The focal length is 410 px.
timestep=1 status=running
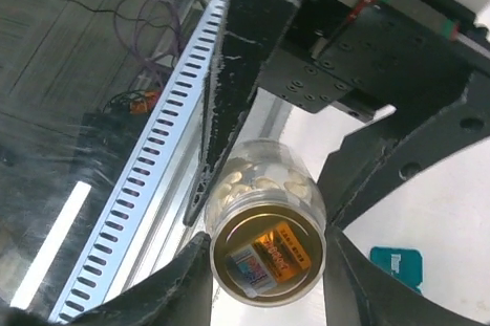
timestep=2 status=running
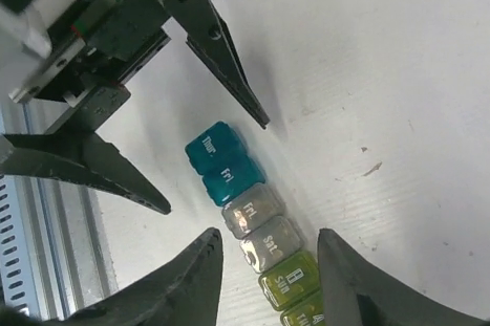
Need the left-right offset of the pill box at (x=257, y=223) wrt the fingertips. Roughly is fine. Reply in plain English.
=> Around 1 cm left.
